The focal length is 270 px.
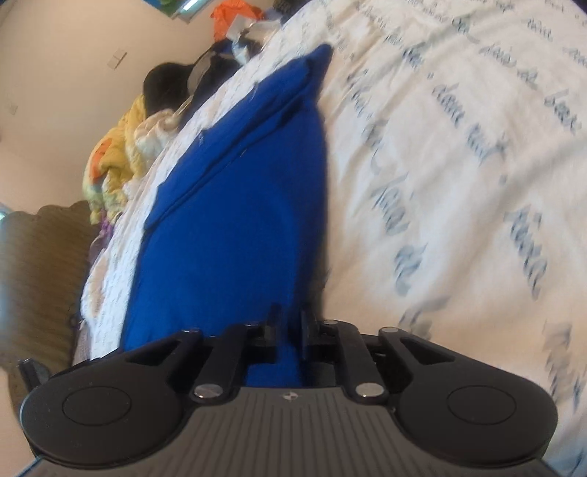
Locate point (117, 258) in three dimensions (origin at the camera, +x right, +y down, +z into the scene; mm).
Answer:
(-480, 34, 656)

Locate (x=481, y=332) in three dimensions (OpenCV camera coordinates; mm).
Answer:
(76, 35, 86)

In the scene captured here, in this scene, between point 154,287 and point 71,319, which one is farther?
point 71,319

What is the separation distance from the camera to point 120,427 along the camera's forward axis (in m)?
0.04

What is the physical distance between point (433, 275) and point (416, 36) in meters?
0.24

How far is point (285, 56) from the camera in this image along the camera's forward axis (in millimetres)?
410

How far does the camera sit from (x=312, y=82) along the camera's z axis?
0.26m

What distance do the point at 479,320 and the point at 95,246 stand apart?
1445 millimetres

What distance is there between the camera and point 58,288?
1.17 m

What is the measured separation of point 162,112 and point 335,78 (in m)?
0.90

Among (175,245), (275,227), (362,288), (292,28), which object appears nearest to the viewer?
(362,288)

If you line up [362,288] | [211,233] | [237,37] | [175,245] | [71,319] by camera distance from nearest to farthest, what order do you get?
1. [362,288]
2. [211,233]
3. [175,245]
4. [237,37]
5. [71,319]

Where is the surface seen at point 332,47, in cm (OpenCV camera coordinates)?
(5.6, -26.3, 28.9)

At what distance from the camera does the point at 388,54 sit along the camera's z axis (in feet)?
0.67

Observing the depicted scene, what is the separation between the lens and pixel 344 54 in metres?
0.26

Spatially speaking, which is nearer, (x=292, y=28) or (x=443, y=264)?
(x=443, y=264)

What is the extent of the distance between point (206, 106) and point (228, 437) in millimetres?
806

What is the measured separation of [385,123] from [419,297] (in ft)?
0.41

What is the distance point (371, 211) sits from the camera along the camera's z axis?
15.4 centimetres

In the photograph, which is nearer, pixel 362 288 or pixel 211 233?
pixel 362 288

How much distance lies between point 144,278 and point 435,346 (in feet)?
1.39

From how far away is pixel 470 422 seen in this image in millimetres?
39

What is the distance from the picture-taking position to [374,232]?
0.15 metres
